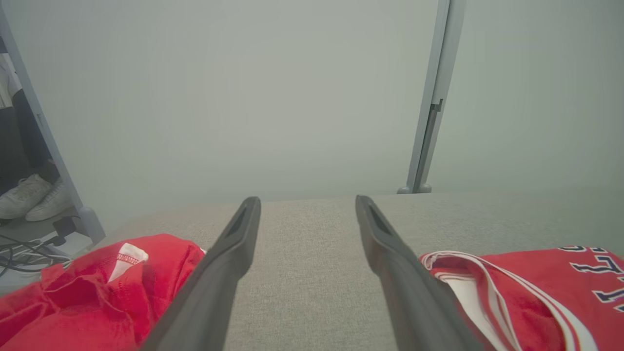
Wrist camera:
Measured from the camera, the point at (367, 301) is 23.3 cm away.
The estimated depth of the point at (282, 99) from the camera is 60.4 cm.
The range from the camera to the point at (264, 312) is 22.5 cm.
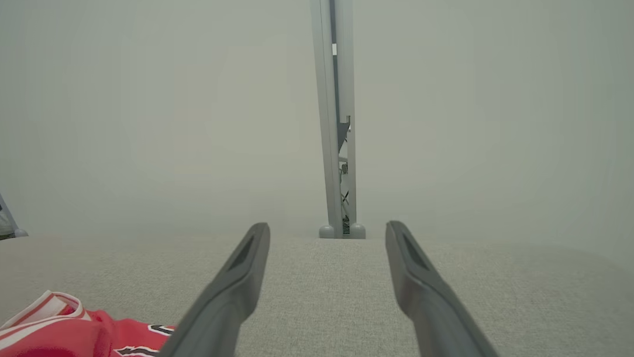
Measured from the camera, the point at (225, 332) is 6.6 cm away.
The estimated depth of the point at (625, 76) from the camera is 51.4 cm.
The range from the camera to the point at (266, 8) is 58.5 cm.
